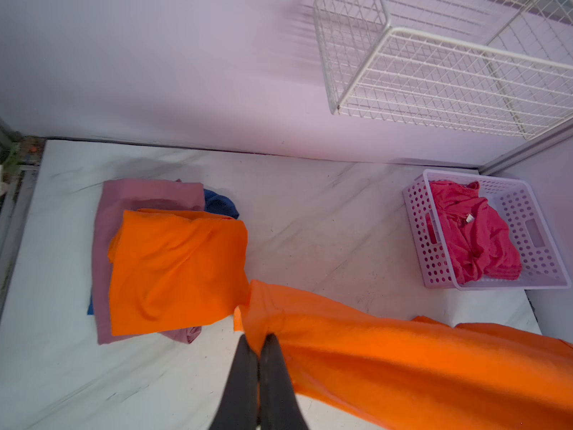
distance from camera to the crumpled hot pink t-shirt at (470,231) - 636 millimetres.
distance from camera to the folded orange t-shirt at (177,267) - 349 millimetres.
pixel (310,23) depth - 319 millimetres.
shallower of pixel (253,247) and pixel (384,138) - Pixel (253,247).
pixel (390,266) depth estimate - 579 millimetres.
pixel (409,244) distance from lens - 617 millimetres.
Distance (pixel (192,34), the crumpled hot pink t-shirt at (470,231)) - 708 millimetres.
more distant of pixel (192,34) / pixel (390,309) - Pixel (390,309).
